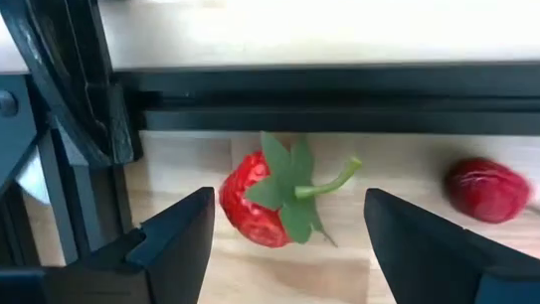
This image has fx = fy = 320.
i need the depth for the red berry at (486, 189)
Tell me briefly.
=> The depth is 4.1 in.
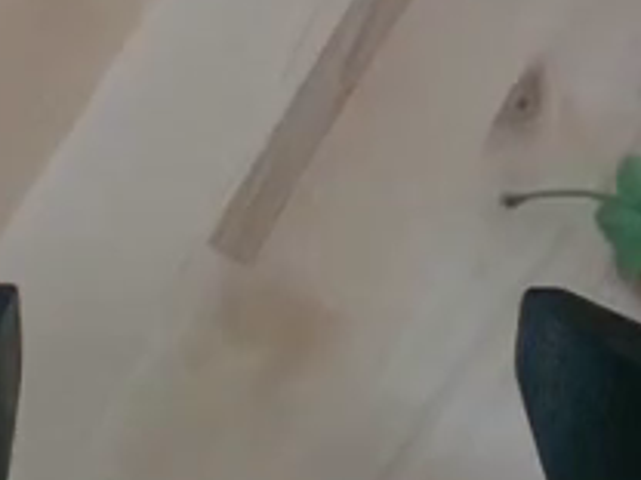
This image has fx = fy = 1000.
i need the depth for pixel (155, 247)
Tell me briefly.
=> The depth is 9.3 in.
